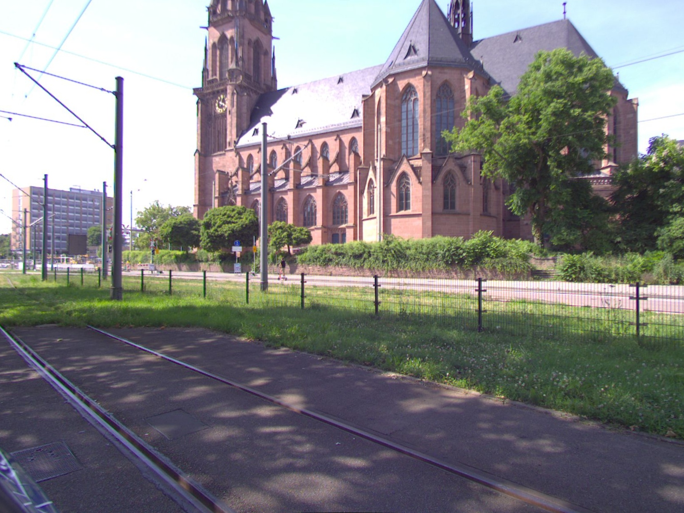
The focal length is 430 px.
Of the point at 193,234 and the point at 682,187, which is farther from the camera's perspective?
the point at 193,234

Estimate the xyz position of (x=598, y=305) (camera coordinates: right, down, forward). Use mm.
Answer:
(9345, 1707, 15401)

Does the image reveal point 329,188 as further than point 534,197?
Yes

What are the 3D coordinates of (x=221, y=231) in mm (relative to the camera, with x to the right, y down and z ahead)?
(-13934, -2799, 49614)

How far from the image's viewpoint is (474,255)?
31.2 meters

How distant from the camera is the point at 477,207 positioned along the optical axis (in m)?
41.7

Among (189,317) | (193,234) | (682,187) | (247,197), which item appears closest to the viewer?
(189,317)

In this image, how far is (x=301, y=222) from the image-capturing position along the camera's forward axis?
204 ft

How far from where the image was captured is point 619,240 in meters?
30.9

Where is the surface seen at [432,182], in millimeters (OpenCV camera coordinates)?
(8803, -7014, 41338)

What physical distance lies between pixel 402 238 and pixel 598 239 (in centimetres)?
1700

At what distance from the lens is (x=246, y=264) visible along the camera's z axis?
49676 millimetres

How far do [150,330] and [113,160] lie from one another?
804 centimetres

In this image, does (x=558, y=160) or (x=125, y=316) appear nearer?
(x=125, y=316)

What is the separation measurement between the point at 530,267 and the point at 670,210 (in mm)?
9908

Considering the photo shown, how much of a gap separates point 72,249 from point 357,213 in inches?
1762

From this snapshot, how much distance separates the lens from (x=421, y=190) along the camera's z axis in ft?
137

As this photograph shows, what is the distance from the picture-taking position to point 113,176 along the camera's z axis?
14466 mm

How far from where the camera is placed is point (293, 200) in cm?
6166

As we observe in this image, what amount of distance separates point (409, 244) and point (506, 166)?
9414mm

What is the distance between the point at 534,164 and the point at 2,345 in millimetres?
34222

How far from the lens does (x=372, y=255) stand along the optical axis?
1478 inches

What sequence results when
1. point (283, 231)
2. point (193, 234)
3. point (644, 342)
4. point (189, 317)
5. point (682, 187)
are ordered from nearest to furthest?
point (644, 342) → point (189, 317) → point (682, 187) → point (283, 231) → point (193, 234)
